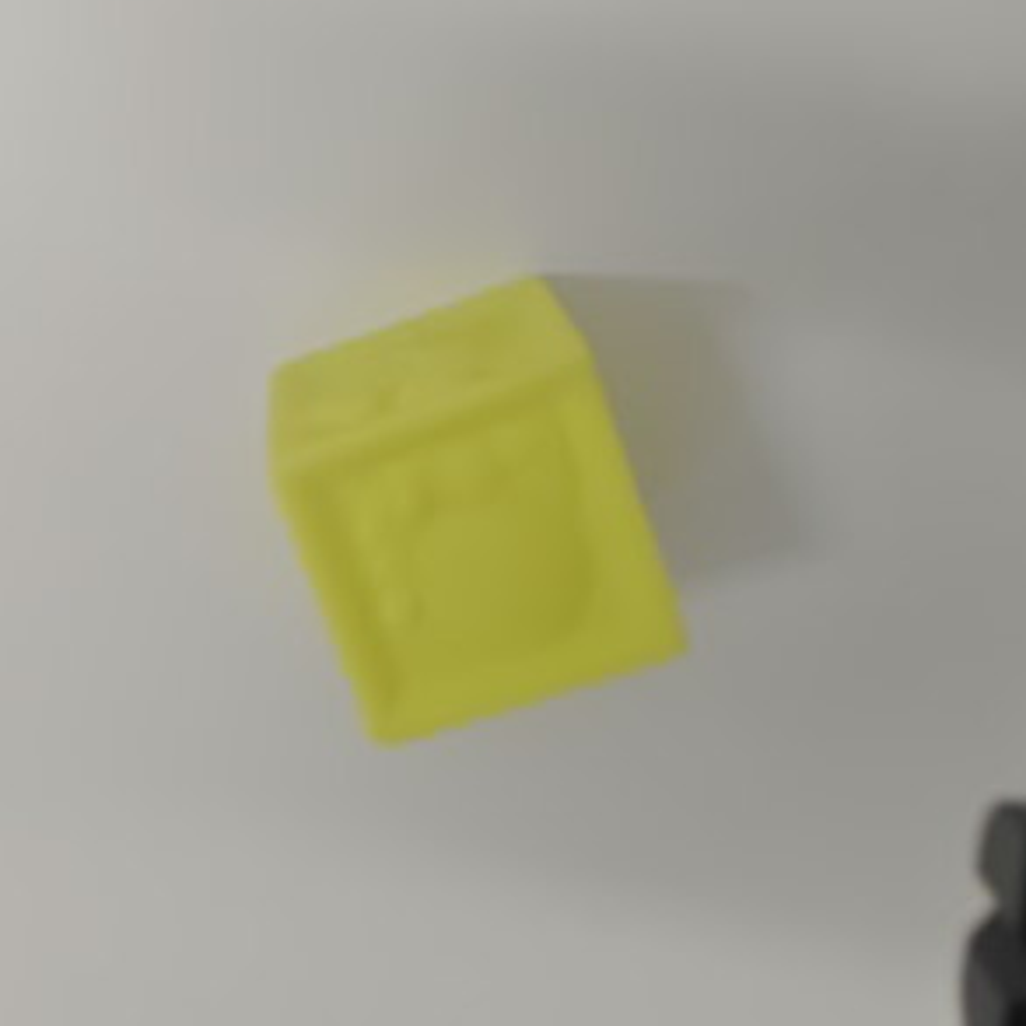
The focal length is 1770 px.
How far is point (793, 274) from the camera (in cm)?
32.1
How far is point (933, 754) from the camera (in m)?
0.345
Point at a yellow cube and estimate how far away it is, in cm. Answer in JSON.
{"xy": [456, 488], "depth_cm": 28.3}
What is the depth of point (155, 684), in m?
0.344
